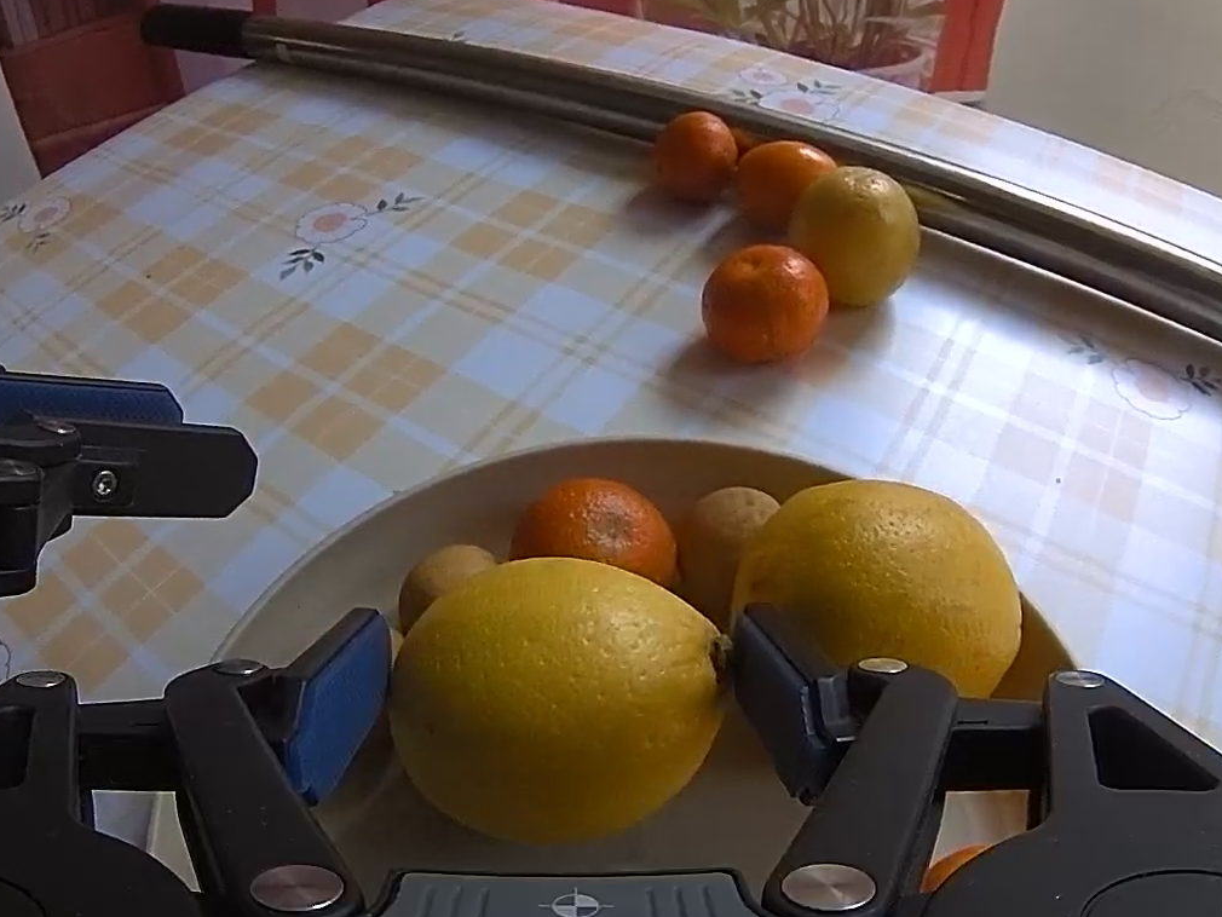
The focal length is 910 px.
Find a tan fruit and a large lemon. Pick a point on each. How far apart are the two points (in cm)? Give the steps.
Tan fruit: pixel (724, 518), depth ≈ 20.7 cm
Large lemon: pixel (555, 693), depth ≈ 12.1 cm
Difference in the image plane ≈ 4.1 cm
Depth difference = 20.7 - 12.1 = 8.6 cm
Total distance = √(difference in the image plane² + depth difference²) = √(4.1² + 8.6²) = 9.5 cm
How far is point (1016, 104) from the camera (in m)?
1.23
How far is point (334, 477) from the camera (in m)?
0.26
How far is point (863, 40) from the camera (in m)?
1.01
